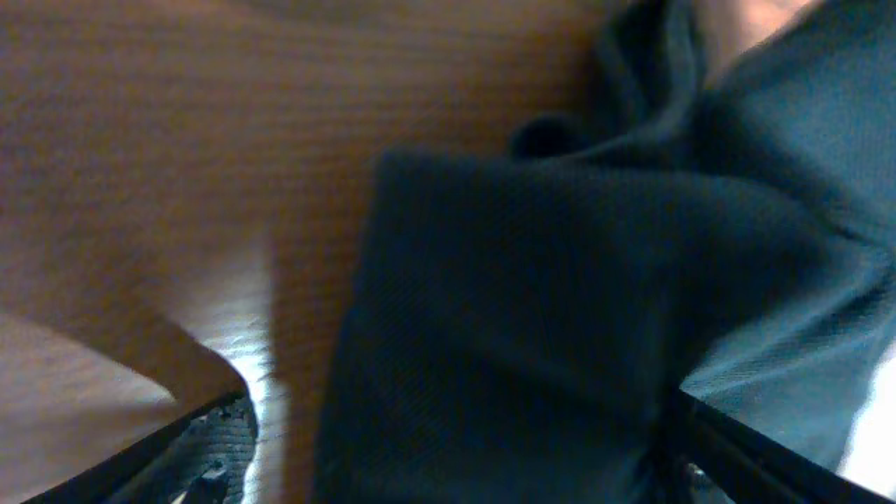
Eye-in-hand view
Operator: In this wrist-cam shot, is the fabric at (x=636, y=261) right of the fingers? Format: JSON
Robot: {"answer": true}
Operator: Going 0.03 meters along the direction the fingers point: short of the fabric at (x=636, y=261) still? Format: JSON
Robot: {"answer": false}
